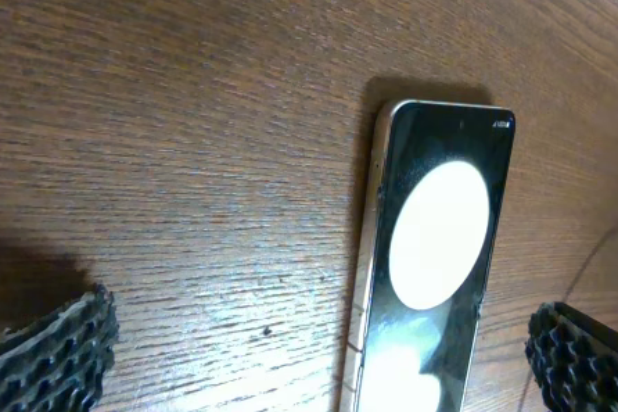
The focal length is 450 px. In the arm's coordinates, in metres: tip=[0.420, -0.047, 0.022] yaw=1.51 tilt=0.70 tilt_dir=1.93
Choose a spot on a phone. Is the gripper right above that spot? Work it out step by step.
Phone: pixel (444, 142)
Spot straight below the gripper: (246, 266)
Gap right in the picture ≈ 0.069 m
Gap up in the picture ≈ 0.030 m
Picture right, in the arm's axes = (cos(yaw), sin(yaw)) = (cos(1.51), sin(1.51)) = (0.061, 0.998)
Picture up, in the arm's axes = (-sin(yaw), cos(yaw)) = (-0.998, 0.061)
Move = gap right × picture right + gap up × picture up = 0.069 × (0.061, 0.998) + 0.030 × (-0.998, 0.061) = (-0.026, 0.071) m
Goal = tip + move = (0.420, -0.047) + (-0.026, 0.071) = (0.394, 0.024) m
Distance to move = √((-0.026)² + 0.071²) = 0.076 m
Lined up (within 0.02 m)? 0.076 ≥ 0.02, so no
